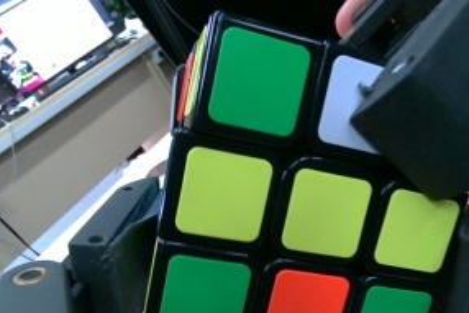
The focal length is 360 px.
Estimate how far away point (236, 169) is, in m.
0.069
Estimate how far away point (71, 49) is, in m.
1.906
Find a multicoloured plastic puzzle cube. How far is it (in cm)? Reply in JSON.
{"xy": [302, 254], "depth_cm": 7.4}
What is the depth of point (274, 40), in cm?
6.4
